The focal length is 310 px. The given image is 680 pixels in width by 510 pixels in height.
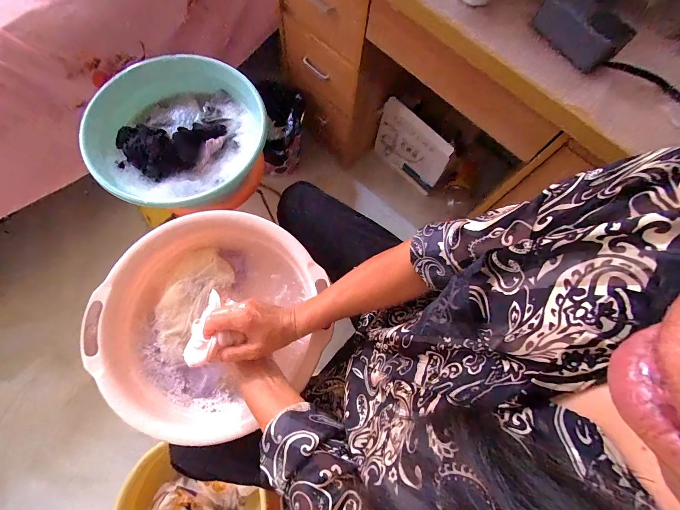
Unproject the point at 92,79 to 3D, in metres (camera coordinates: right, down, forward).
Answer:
(-0.632, -0.448, 0.788)

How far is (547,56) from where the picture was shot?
525mm

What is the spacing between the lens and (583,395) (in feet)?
0.585

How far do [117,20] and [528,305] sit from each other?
105.2 centimetres

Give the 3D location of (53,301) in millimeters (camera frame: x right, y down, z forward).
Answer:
(-983, 161, 1062)

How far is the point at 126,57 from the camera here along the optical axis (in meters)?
0.822

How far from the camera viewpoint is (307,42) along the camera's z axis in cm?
88.9

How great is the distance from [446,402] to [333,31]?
0.889 metres

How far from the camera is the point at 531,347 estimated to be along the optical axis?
0.682 feet

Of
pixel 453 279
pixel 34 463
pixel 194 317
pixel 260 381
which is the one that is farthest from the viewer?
pixel 34 463

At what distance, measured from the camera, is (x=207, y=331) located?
1.363ft

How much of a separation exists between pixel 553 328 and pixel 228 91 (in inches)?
29.75

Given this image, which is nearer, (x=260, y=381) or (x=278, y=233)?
(x=260, y=381)

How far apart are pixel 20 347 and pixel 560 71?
1.636m

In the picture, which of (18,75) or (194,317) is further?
(18,75)

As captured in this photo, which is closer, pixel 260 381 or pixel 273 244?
pixel 260 381

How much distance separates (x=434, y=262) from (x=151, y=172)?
586 mm

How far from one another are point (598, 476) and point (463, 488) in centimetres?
8.1

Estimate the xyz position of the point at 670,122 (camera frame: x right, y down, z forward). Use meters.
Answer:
(0.540, -0.217, 0.505)

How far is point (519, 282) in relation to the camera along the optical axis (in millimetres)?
243

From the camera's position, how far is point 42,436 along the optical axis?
964 mm

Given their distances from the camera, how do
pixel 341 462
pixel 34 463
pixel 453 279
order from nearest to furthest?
pixel 453 279 → pixel 341 462 → pixel 34 463

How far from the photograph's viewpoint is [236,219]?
0.549 meters
